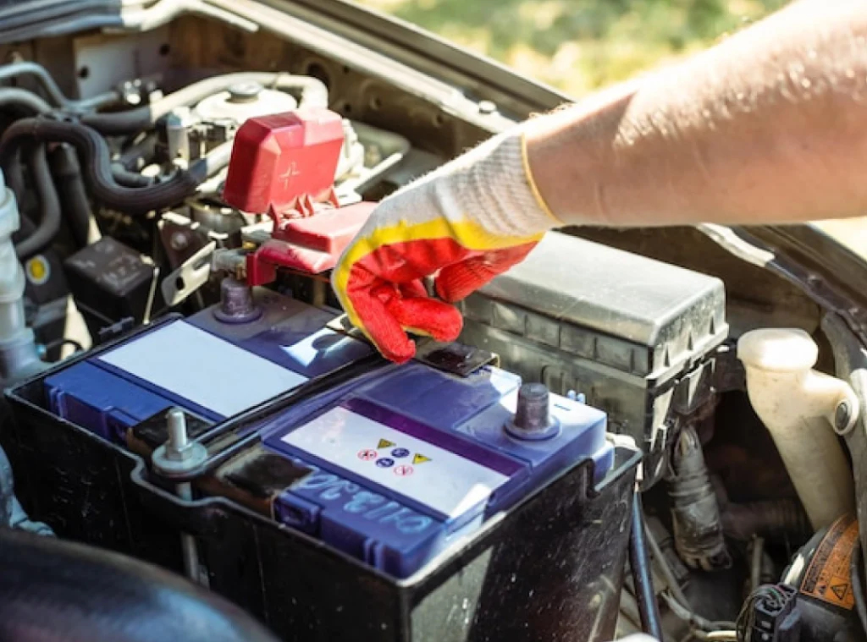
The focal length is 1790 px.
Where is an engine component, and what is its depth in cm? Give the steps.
Pixel: (607, 333)
Edges: (484, 287), (711, 375)
Span in the image = √((711 − 484)² + (375 − 287)²) = 243 px
Physical span ≈ 17.8 cm
Depth = focal length × physical span / span in the image = 1790 × 17.8 / 243 = 131.1 cm
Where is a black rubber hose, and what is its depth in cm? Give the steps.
Pixel: (201, 92)
Edges: (81, 121), (319, 79)
Span in the image = √((319 − 81)² + (121 − 79)²) = 242 px
Physical span ≈ 21.2 cm
Depth = focal length × physical span / span in the image = 1790 × 21.2 / 242 = 156.8 cm
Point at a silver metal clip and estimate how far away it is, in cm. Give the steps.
Pixel: (188, 276)
Edges: (166, 304), (216, 244)
Span in the image = √((216 − 166)² + (304 − 244)²) = 78 px
Physical span ≈ 6.2 cm
Depth = focal length × physical span / span in the image = 1790 × 6.2 / 78 = 142.3 cm
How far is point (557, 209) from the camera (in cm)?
109.6
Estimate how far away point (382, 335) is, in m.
1.213
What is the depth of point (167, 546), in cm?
114.5
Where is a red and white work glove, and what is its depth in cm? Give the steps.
Pixel: (441, 244)
Edges: (356, 326), (527, 163)
Span in the image = √((527 − 356)² + (326 − 163)²) = 236 px
Physical span ≈ 15.7 cm
Depth = focal length × physical span / span in the image = 1790 × 15.7 / 236 = 119.1 cm
